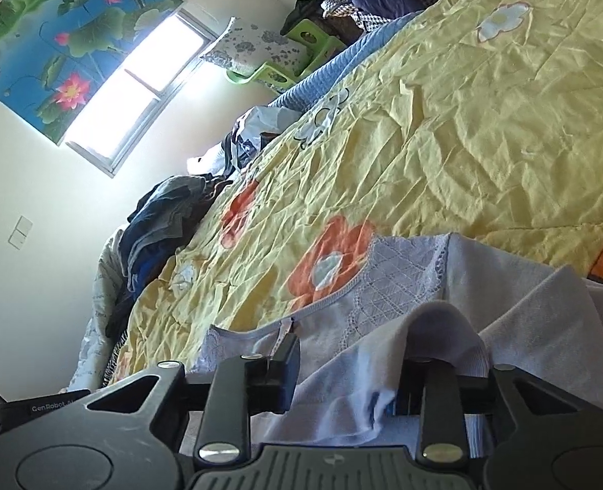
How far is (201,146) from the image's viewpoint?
2.316 metres

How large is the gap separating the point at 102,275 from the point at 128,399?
1293 millimetres

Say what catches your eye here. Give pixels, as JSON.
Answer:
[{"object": "lace panel", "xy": [388, 277]}]

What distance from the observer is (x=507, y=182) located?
19.0 cm

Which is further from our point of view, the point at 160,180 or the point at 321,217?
the point at 160,180

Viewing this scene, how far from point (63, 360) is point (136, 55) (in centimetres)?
196.8

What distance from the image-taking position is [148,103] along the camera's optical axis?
7.125ft

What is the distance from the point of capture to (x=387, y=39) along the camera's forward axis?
509mm

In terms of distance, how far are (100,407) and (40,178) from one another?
7.862ft

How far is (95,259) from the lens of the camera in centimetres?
204.9

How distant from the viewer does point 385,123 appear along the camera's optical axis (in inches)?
14.03

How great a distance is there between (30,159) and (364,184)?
7.563ft

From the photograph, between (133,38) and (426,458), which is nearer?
(426,458)

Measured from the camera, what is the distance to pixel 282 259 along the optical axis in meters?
0.365

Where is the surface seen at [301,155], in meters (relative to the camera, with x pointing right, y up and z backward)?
(-0.001, 0.119, -0.498)

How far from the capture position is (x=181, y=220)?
800 mm

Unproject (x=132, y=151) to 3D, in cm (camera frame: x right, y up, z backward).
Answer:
(-104.2, 57.1, -212.8)

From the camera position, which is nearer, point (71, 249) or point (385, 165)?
point (385, 165)
